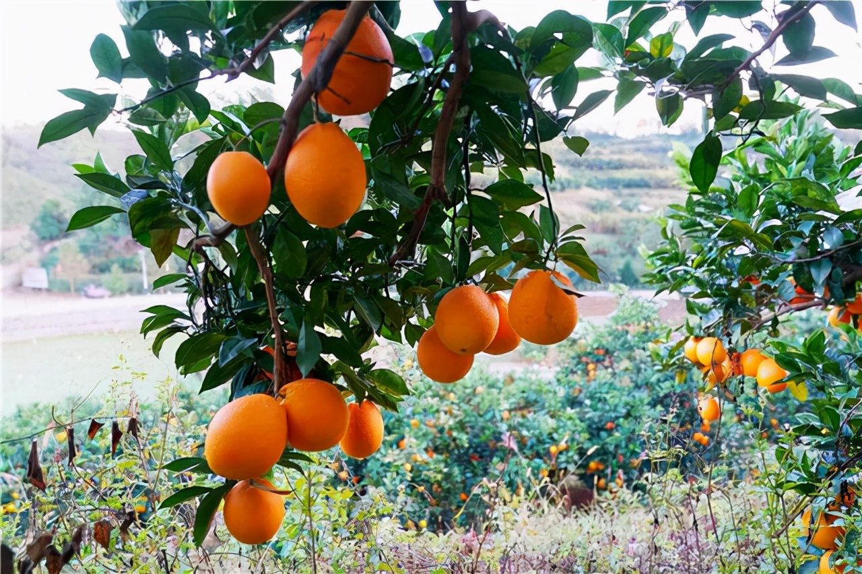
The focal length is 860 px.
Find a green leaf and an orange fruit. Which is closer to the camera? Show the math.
Green leaf: pixel (73, 123), depth ≈ 75.4 cm
Orange fruit: pixel (353, 65), depth ≈ 64.3 cm
Depths: 64.3 < 75.4
Answer: orange fruit
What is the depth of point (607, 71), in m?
0.867
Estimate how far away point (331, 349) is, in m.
0.791
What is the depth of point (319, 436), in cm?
70.2
